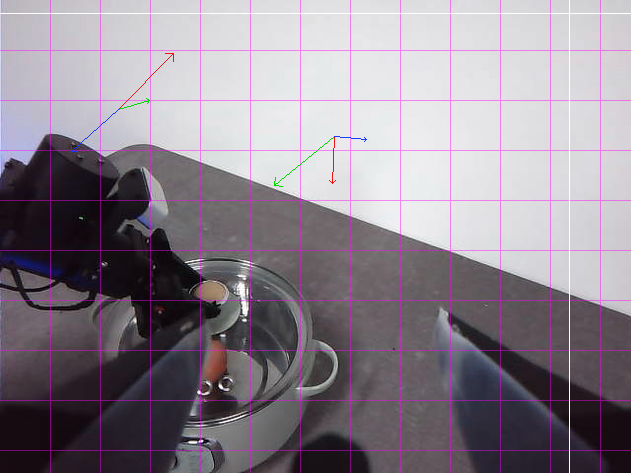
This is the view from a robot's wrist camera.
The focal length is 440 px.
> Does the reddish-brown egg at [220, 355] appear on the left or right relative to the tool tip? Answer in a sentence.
Relative to the gripper, the reddish-brown egg at [220, 355] is on the left.
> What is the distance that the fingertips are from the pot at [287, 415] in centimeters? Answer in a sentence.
From the fingertips, the distance to the pot at [287, 415] comes to 40.6 cm.
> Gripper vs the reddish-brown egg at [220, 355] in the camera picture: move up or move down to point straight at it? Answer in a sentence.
As shown by the wrist cam, the gripper reaches the reddish-brown egg at [220, 355] in aim by moving down.
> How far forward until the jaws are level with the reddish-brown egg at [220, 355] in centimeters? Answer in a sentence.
The forward offset of the reddish-brown egg at [220, 355] from the gripper's fingertips along the tool axis is 32.2 cm.
